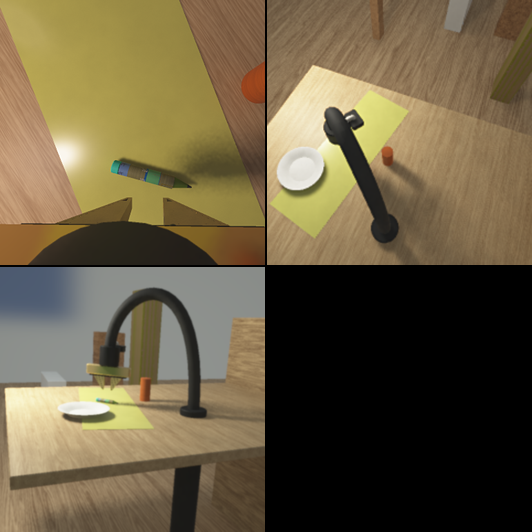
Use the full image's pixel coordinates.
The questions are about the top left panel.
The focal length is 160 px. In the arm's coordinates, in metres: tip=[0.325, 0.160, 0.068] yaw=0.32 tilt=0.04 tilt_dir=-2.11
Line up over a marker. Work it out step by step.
Marker: at (148, 175)
Spot straight below the gripper: (152, 181)
Error right in the image ≈ -0.004 m
Error up in the image ≈ 0.013 m
Image right, in the arm's axes = (cos(yaw), sin(yaw)) = (cos(0.32), sin(0.32)) = (0.949, 0.315)
Image up, in the arm's axes = (-sin(yaw), cos(yaw)) = (-0.315, 0.949)
Move = error right · image right + error up · image up = -0.004 · (0.949, 0.315) + 0.013 · (-0.315, 0.949) = (-0.008, 0.011) m
Target = tip + move = (0.325, 0.160) + (-0.008, 0.011) = (0.317, 0.171) m
Length of the move = √((-0.008)² + 0.011²) = 0.014 m
Lined up to begin with (within 0.02 m)? 0.014 < 0.02, so yes
